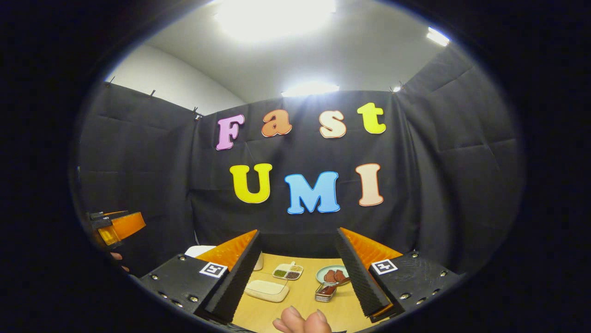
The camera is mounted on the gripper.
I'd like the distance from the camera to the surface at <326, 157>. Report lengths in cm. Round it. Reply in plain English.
The distance from the camera to the surface at <326, 157> is 97 cm.
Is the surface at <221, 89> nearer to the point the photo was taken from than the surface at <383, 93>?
Nope.
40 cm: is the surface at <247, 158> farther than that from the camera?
Yep.
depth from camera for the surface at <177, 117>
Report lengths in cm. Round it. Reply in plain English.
From the viewpoint of this photo, the surface at <177, 117> is 93 cm away.
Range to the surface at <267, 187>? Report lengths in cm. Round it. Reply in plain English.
Seen from the camera, the surface at <267, 187> lies at a depth of 100 cm.
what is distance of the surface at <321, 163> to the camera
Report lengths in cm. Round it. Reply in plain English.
From the viewpoint of this photo, the surface at <321, 163> is 97 cm away.
